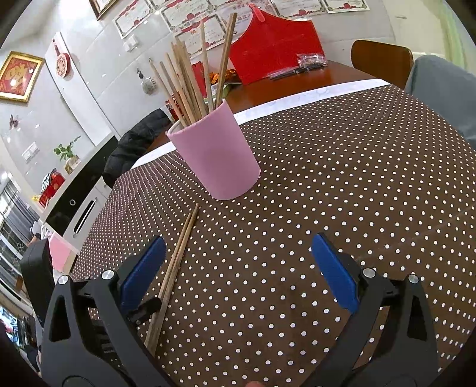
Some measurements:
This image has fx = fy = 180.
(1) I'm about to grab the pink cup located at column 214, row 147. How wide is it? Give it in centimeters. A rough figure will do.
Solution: 8 cm
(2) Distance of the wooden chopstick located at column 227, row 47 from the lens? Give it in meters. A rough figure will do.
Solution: 0.17 m
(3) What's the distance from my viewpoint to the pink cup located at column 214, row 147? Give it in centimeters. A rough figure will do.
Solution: 20 cm
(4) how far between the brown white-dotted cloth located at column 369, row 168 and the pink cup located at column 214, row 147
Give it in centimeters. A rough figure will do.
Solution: 18 cm
